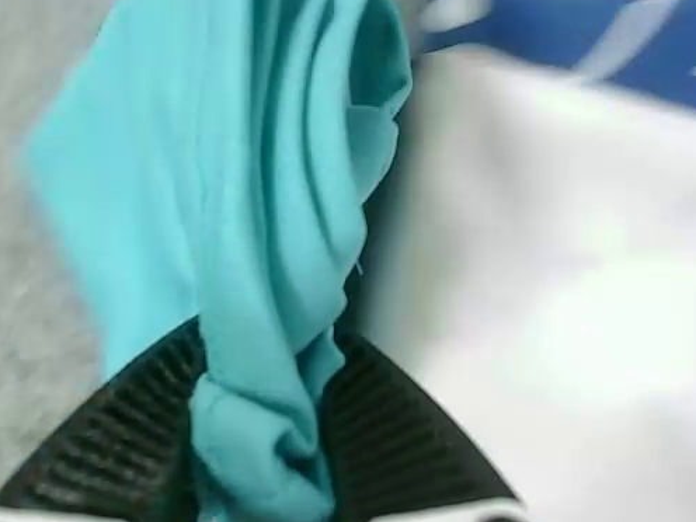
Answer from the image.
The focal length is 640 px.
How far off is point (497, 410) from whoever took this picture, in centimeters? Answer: 17.4cm
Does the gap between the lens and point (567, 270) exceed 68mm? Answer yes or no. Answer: yes
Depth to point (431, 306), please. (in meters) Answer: 0.176m
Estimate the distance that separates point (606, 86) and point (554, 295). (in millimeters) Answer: 54mm
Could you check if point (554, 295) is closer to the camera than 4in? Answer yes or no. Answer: no
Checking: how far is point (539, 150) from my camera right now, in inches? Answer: 6.3in
